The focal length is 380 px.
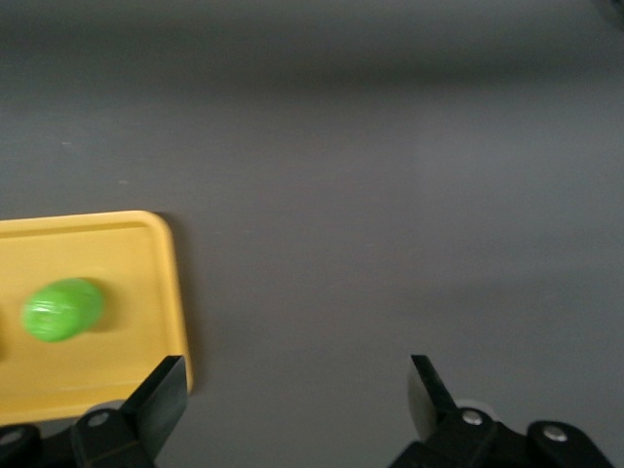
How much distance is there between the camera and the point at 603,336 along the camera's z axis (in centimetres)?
58.7

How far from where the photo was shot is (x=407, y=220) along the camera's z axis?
0.525 meters

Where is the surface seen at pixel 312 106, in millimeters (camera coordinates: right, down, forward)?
(-3, -167, 488)

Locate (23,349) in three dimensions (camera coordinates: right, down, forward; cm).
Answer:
(-38.9, 15.3, 50.0)

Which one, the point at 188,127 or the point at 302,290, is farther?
the point at 302,290

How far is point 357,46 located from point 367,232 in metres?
0.243

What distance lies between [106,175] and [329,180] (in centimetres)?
28.5

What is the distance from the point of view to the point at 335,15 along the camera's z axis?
47.4 cm

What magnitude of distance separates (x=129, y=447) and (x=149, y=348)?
0.478 metres

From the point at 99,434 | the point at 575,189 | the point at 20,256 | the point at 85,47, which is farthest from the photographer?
the point at 575,189

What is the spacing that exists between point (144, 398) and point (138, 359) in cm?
45.8

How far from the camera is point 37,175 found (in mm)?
468

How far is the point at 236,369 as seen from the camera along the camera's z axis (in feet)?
1.753

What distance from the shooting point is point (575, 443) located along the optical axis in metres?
0.091

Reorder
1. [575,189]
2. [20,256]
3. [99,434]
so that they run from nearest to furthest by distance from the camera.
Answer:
1. [99,434]
2. [20,256]
3. [575,189]

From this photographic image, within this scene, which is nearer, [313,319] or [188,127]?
[188,127]

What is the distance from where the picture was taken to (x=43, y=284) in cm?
49.0

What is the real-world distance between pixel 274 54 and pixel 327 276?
0.298 meters

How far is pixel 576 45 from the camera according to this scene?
51.1cm

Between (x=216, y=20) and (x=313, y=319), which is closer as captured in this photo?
(x=216, y=20)

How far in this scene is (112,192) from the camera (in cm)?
48.0

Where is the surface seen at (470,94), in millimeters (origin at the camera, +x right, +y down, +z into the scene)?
(211, -191, 506)

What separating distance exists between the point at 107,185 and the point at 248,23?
270mm
